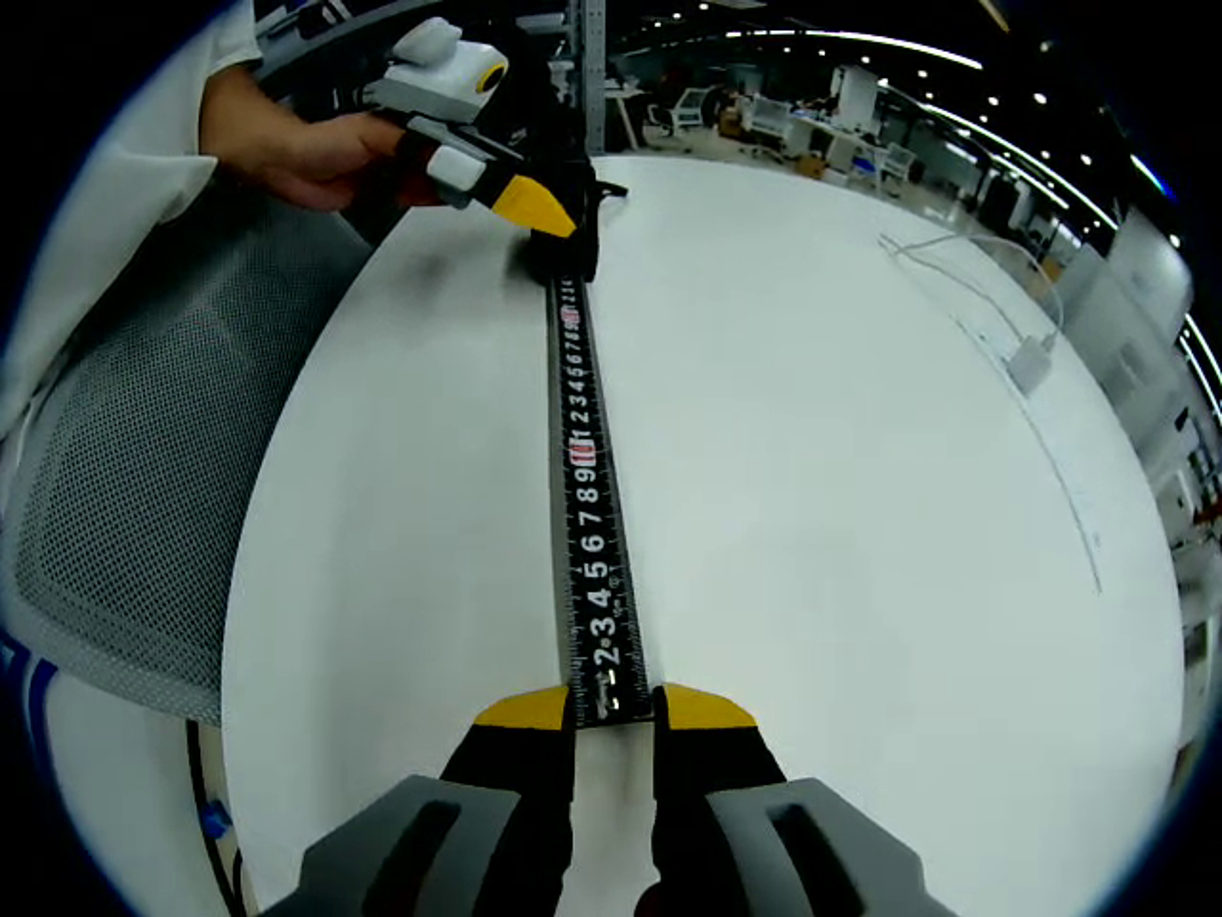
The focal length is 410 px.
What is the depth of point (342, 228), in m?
0.278
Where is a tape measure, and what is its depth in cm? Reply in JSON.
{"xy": [608, 682], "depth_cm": 11.0}
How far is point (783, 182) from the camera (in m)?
0.392
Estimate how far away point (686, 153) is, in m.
2.575
